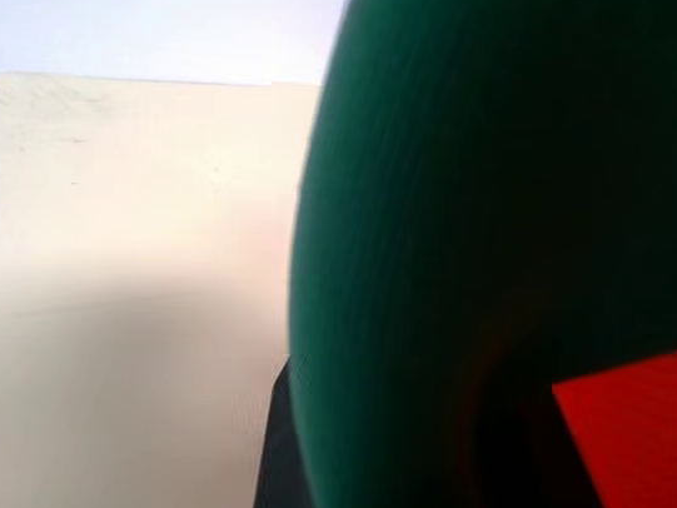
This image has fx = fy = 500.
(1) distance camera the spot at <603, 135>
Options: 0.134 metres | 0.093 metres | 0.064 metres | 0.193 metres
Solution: 0.064 metres
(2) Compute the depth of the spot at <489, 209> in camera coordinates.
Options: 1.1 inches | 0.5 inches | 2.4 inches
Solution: 2.4 inches
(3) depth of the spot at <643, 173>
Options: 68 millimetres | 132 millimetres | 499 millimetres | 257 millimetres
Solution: 68 millimetres
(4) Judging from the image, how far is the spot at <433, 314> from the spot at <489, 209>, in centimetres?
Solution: 1.5 centimetres
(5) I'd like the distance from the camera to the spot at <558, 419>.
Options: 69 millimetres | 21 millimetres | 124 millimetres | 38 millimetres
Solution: 69 millimetres
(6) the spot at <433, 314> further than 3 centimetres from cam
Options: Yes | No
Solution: Yes
